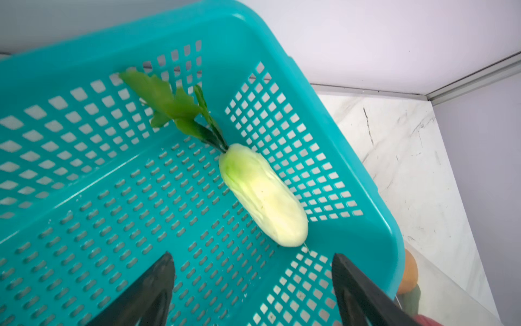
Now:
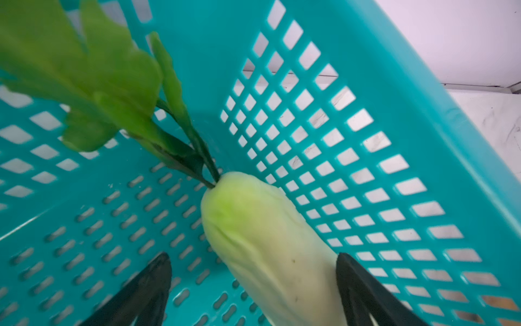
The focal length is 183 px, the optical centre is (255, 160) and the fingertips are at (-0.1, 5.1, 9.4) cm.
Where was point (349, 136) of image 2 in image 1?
[291, 125]
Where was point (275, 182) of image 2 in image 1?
[257, 150]
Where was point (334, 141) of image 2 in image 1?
[286, 127]
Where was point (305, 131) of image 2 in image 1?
[273, 122]
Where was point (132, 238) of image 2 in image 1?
[176, 178]
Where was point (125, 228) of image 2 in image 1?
[172, 172]
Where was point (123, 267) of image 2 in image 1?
[172, 193]
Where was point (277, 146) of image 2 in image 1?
[258, 129]
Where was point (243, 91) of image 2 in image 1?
[241, 98]
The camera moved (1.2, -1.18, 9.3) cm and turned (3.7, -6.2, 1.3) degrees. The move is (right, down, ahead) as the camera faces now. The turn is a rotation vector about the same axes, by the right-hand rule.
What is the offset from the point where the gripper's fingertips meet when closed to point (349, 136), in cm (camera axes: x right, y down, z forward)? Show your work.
Same point in image 1: (291, 125)
Lens distortion: small
Corrected for the turn = (291, 125) rotated by (-3.7, 6.2, -1.3) degrees = (311, 135)
Parallax in x = 311 - 349 = -38 px
Pixels from centre = 311 - 255 = 56 px
Depth = (focal length · move right - pixels from centre · move ahead) / parallax = (183 · 1.2 - 56 · 9.3) / (-38) = (219.6 - 520.8) / (-38) = -301.2 / (-38) = 7.9 cm
Right of the camera = (x - centre x) · depth / focal length = (349 - 255) · 7.9 / 183 = 4.1 cm
Down from the camera = (y - centre y) · depth / focal length = (136 - 160) · 7.9 / 183 = -1.0 cm
Offset = (right, down, depth) - fingertips = (4.1, -1.0, 7.9) - (-0.1, 5.1, 9.4) = (4.2, -6.1, -1.5) cm
Between the fingers? no
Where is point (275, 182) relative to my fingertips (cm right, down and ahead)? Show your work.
Same point in image 1: (257, 150)
Lens distortion: small
Corrected for the turn = (257, 150) rotated by (-3.7, 6.2, -1.3) degrees = (277, 162)
Parallax in y = 162 - 182 = -20 px
Pixels from centre = 162 - 160 = 2 px
Depth = (focal length · move down - pixels from centre · move ahead) / parallax = (183 · (-1.18) - 2 · 9.3) / (-20) = (-215.94 - 18.6) / (-20) = -234.54 / (-20) = 11.7 cm
Right of the camera = (x - centre x) · depth / focal length = (275 - 255) · 11.7 / 183 = 1.3 cm
Down from the camera = (y - centre y) · depth / focal length = (182 - 160) · 11.7 / 183 = 1.4 cm
Offset = (right, down, depth) - fingertips = (1.3, 1.4, 11.7) - (-0.1, 5.1, 9.4) = (1.4, -3.7, 2.3) cm
Between the fingers? no
